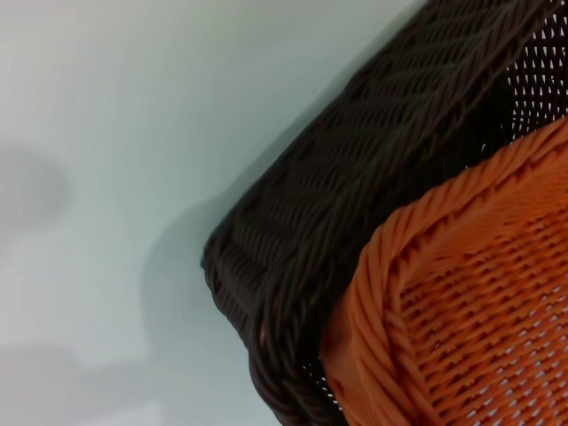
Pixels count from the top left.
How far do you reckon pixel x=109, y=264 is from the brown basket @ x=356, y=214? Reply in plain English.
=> 11.4 centimetres or so.
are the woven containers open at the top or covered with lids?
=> open at the top
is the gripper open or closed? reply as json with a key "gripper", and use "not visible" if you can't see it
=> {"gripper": "not visible"}
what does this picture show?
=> a close-up of an orange woven basket and a dark brown one right next to each other on a pale, smooth surface.
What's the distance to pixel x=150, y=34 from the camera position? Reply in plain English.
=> 21.5 centimetres.
